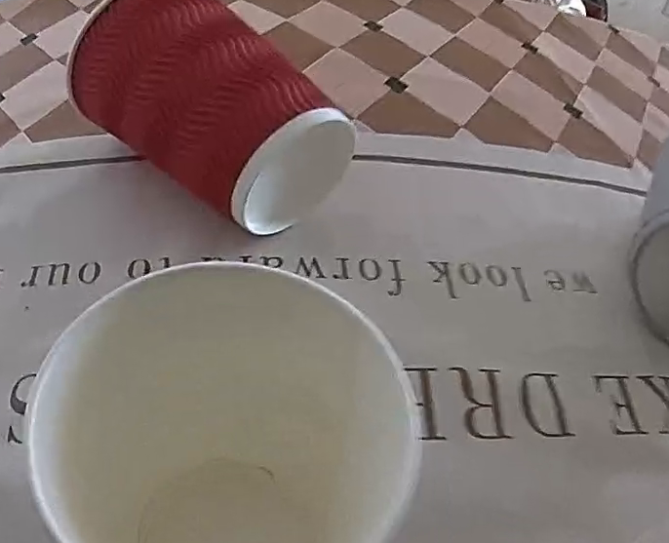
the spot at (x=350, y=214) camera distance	27.5 cm
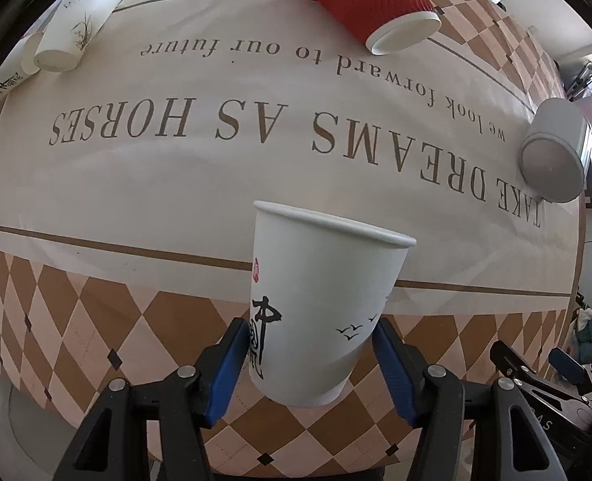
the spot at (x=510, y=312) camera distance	18.0 cm
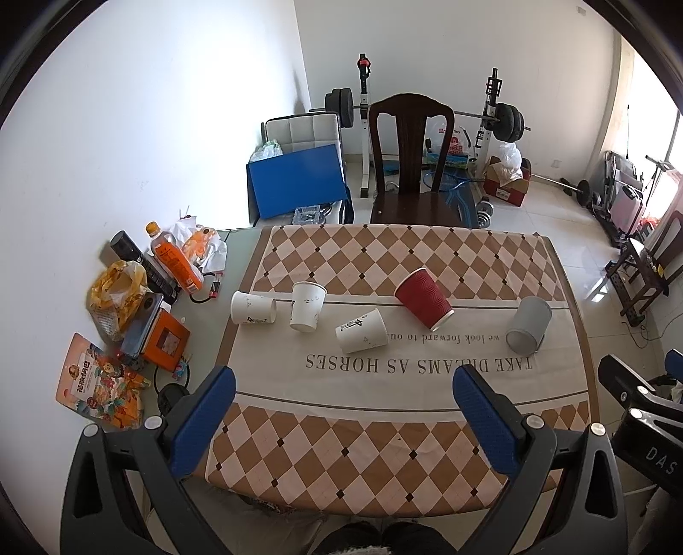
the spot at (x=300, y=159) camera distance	114.3 cm
